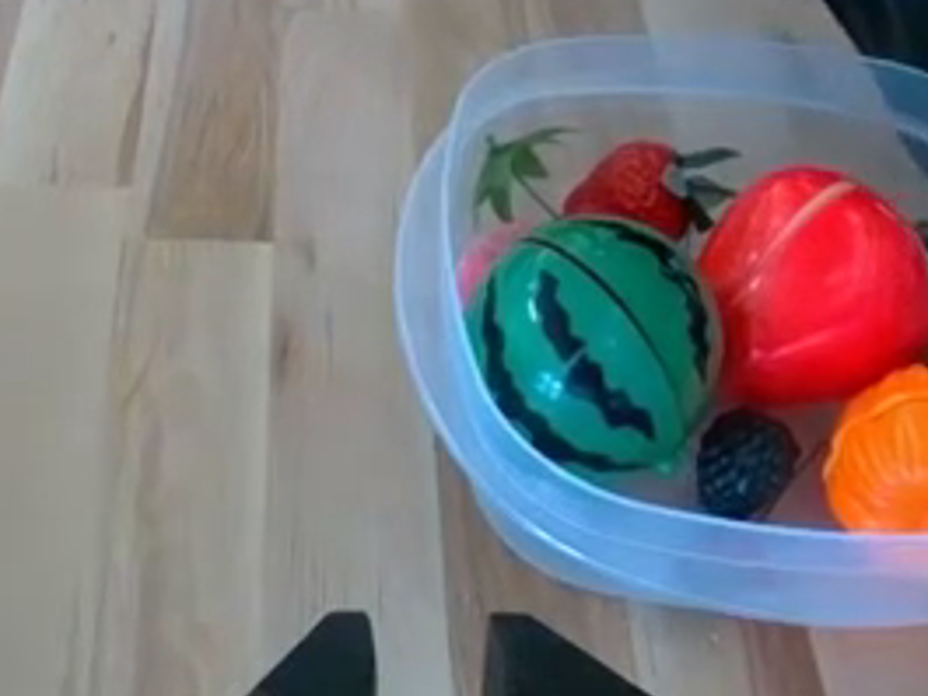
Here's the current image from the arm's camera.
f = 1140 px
Tell me how far into the scene the green striped ball sits, measured from the camera. Report lengths in mm. Roughly 236 millimetres.
Give me the width of the green striped ball, please. Report lengths in mm. Roughly 49 millimetres.
